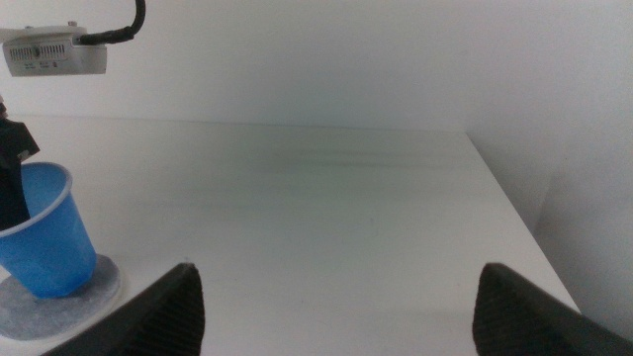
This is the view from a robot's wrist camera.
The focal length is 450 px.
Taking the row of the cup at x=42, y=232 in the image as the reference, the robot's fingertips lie below it.
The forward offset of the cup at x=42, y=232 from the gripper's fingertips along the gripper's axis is 16.5 centimeters.
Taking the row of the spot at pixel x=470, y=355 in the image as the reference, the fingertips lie above it.
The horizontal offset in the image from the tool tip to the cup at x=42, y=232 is 18.9 centimeters to the left.
